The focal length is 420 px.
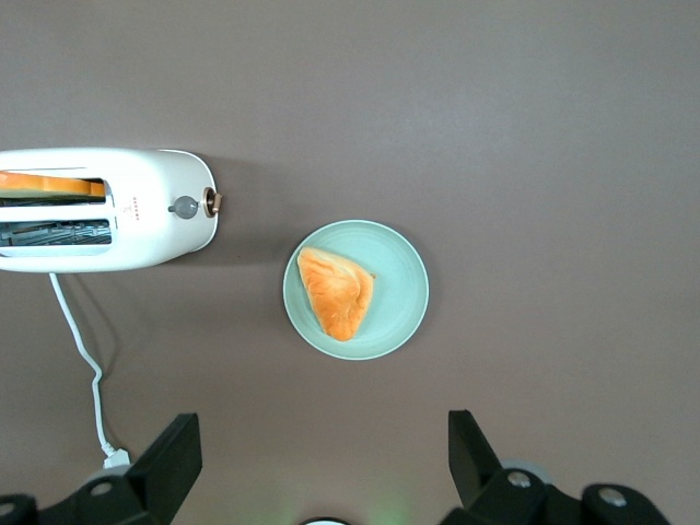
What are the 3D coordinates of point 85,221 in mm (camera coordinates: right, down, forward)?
(-287, -45, 446)

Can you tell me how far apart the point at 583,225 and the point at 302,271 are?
38.4 centimetres

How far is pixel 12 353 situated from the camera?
63.3cm

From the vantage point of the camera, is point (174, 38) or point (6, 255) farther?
point (174, 38)

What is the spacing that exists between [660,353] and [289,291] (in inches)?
21.16

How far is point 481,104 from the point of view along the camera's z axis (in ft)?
1.78

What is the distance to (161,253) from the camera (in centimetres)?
44.8

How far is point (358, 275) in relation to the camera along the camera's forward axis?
0.56 meters

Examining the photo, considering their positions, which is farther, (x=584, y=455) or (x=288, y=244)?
(x=584, y=455)

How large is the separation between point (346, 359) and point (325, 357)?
1.41 inches

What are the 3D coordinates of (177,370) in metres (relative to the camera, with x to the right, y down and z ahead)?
(-0.266, 0.161, 0.631)

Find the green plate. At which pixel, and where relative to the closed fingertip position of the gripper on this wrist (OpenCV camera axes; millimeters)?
[405, 286], offset (80, -22, 430)

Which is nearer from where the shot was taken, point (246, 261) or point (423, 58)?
point (423, 58)

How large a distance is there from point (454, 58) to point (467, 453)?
53.3 cm

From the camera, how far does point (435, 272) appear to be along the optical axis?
587mm

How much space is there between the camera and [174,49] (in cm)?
54.4

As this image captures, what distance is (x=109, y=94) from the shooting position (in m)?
0.56

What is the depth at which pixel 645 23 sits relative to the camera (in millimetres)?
518
